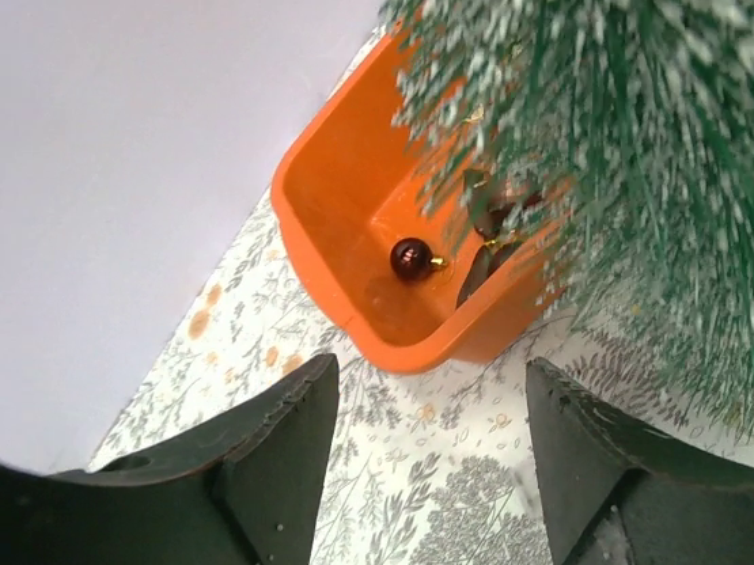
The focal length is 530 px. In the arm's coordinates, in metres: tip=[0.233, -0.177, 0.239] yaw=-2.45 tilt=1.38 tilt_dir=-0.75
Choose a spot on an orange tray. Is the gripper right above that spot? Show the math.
Orange tray: pixel (345, 185)
Going straight down, the gripper lands at: (637, 477)
Gap right in the image ≈ -0.212 m
Gap up in the image ≈ 0.276 m
Image right, in the arm's axes = (cos(yaw), sin(yaw)) = (cos(-2.45), sin(-2.45)) = (-0.770, -0.638)
Image up, in the arm's axes = (-sin(yaw), cos(yaw)) = (0.638, -0.770)
Move = gap right × image right + gap up × image up = -0.212 × (-0.770, -0.638) + 0.276 × (0.638, -0.770) = (0.339, -0.077) m
Goal = tip + move = (0.233, -0.177) + (0.339, -0.077) = (0.572, -0.254) m
Distance to move = √(0.339² + (-0.077)²) = 0.348 m
Lined up (within 0.02 m)? 0.348 ≥ 0.02, so no
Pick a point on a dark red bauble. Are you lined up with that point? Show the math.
Dark red bauble: pixel (412, 256)
Going straight down, the gripper lands at: (637, 477)
Gap right in the image ≈ -0.146 m
Gap up in the image ≈ 0.184 m
Image right, in the arm's axes = (cos(yaw), sin(yaw)) = (cos(-2.45), sin(-2.45)) = (-0.770, -0.638)
Image up, in the arm's axes = (-sin(yaw), cos(yaw)) = (0.638, -0.770)
Move = gap right × image right + gap up × image up = -0.146 × (-0.770, -0.638) + 0.184 × (0.638, -0.770) = (0.230, -0.049) m
Goal = tip + move = (0.233, -0.177) + (0.230, -0.049) = (0.463, -0.226) m
Distance to move = √(0.230² + (-0.049)²) = 0.235 m
Lined up (within 0.02 m)? 0.235 ≥ 0.02, so no
